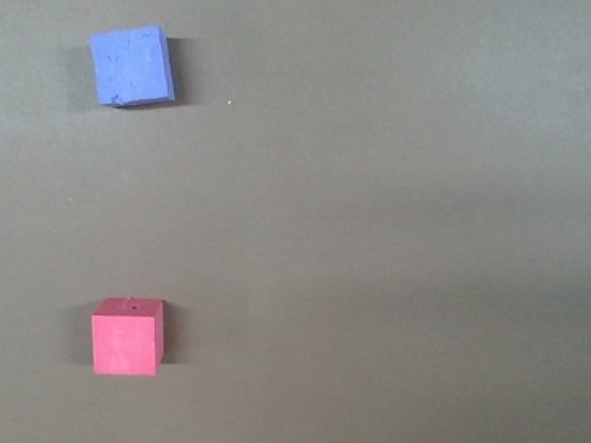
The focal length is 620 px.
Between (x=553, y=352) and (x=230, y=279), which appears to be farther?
(x=553, y=352)

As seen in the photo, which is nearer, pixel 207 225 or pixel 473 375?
pixel 207 225

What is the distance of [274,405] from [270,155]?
26.0 centimetres

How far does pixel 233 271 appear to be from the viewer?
618 mm

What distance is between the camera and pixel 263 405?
64.1cm

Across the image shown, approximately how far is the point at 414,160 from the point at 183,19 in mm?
256

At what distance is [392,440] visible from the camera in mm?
658

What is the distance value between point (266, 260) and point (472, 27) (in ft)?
0.949

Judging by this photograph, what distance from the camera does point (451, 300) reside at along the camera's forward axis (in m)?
0.641

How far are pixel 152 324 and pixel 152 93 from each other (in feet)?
0.681

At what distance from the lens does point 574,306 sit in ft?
2.143

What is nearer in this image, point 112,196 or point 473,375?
point 112,196

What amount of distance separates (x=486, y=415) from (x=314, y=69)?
0.399 metres

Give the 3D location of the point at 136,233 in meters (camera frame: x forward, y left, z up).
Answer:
(0.604, 0.159, -0.012)

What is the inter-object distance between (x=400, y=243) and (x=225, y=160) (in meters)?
0.192

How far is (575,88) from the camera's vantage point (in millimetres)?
622

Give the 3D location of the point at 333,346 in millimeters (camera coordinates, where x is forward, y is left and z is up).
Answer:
(638, -39, -130)

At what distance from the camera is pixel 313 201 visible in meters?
0.615

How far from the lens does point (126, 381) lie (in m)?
0.625

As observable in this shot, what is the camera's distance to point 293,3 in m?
0.588

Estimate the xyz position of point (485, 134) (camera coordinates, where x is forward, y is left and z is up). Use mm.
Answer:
(621, -179, 82)
